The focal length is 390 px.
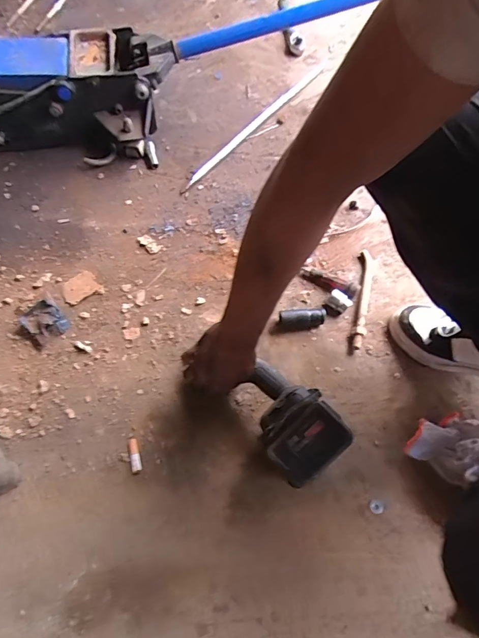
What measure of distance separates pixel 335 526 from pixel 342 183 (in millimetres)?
465

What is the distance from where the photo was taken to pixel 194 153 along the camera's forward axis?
0.945 m

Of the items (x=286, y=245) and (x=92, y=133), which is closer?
(x=286, y=245)

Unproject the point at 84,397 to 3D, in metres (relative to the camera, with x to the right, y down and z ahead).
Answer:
(-0.257, 0.132, 0.630)

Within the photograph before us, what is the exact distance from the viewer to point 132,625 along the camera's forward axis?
471 millimetres

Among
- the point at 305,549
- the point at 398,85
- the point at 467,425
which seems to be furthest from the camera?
the point at 467,425

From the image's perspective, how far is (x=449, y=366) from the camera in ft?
2.190

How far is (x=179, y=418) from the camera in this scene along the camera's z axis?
2.056ft

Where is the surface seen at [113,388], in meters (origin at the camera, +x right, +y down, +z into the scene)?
(-0.212, 0.118, 0.643)

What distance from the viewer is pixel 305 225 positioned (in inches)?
16.16

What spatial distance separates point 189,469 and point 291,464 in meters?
0.163

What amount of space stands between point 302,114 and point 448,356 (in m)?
0.684

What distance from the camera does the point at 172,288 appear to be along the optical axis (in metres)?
0.752

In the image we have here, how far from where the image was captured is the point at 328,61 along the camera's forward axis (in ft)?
3.651

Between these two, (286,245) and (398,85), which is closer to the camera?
(398,85)

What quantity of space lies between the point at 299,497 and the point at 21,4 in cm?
151.0

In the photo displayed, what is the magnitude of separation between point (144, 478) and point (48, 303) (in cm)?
34.7

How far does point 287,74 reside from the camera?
107.9 cm

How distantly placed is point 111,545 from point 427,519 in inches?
17.99

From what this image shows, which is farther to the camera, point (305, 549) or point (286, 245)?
point (305, 549)

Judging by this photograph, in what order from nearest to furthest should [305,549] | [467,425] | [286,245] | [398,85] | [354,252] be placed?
[398,85] < [286,245] < [305,549] < [467,425] < [354,252]

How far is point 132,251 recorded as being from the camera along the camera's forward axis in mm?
795

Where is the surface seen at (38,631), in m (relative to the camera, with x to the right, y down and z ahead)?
(-0.259, 0.403, 0.460)
